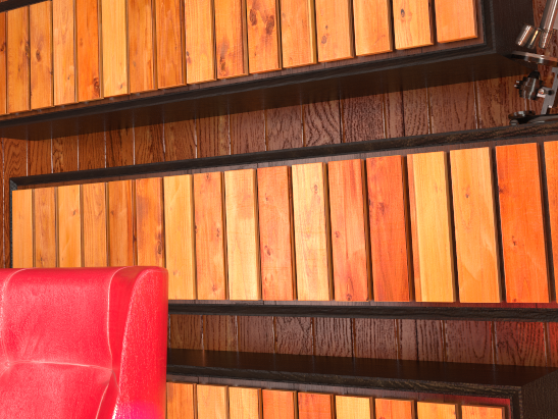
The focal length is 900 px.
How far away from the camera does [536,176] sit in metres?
1.82

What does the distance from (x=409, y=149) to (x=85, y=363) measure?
2.91ft

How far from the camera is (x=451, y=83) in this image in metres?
2.22

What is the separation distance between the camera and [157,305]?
1.28 metres

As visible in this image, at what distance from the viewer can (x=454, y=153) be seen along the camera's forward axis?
75.1 inches

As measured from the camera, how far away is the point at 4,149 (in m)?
3.06

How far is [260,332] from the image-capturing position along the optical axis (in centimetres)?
252

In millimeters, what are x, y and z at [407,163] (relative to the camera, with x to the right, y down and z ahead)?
(271, -99, 1960)

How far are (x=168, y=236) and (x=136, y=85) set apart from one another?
1.35ft

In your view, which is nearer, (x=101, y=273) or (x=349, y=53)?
(x=101, y=273)

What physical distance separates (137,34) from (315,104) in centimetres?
51

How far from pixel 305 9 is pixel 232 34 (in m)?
0.21

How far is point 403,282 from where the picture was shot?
6.44ft

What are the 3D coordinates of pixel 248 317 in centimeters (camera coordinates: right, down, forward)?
(-9, 30, 254)

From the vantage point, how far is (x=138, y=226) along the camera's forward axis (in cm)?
234

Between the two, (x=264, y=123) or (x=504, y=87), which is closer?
(x=504, y=87)

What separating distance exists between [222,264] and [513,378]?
695 millimetres

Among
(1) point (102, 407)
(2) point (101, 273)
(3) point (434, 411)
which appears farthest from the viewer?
(3) point (434, 411)

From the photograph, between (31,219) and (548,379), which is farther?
(31,219)

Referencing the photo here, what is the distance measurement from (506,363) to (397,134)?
1.98 ft

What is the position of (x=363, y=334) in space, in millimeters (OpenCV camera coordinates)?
(211, 316, 2361)

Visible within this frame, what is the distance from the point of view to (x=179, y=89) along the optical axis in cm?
231

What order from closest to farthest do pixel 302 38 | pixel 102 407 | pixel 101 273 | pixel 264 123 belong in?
pixel 102 407
pixel 101 273
pixel 302 38
pixel 264 123
